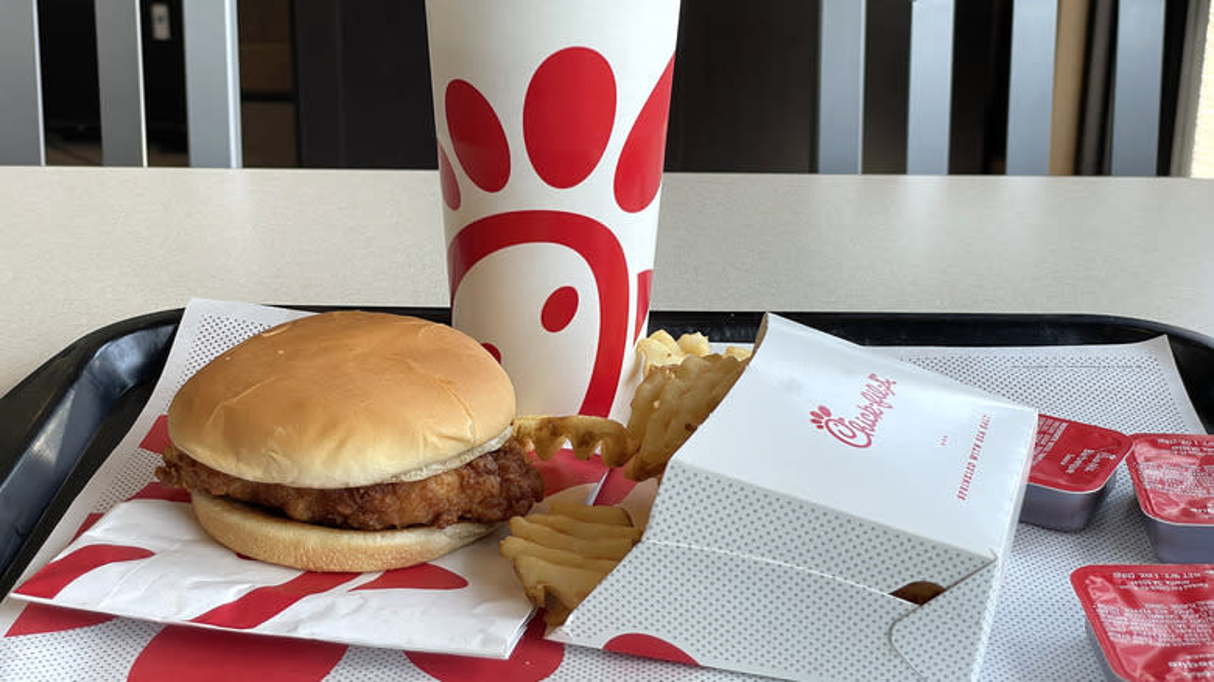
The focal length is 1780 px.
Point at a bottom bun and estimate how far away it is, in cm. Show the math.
Position in the image: (324, 541)
Edges: (199, 522), (486, 534)
Apparent size = sqrt((486 - 199)**2 + (534 - 522)**2) = 287 px
Real size ~ 8.7 cm
Distance = focal length * real size / apparent size = 1780 * 8.7 / 287 = 54.0 cm
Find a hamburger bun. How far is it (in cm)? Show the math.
Position in the image: (338, 433)
Edges: (157, 471), (512, 399)
Apparent size = sqrt((512 - 157)**2 + (471 - 399)**2) = 362 px
Real size ~ 11.1 cm
Distance = focal length * real size / apparent size = 1780 * 11.1 / 362 = 54.6 cm
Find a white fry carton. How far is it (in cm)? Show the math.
Position in the image: (827, 520)
Edges: (556, 637), (1032, 432)
Apparent size = sqrt((1032 - 556)**2 + (637 - 432)**2) = 518 px
Real size ~ 14.4 cm
Distance = focal length * real size / apparent size = 1780 * 14.4 / 518 = 49.5 cm
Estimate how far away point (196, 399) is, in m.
0.553
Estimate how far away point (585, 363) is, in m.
0.649
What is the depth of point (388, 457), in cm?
53.1
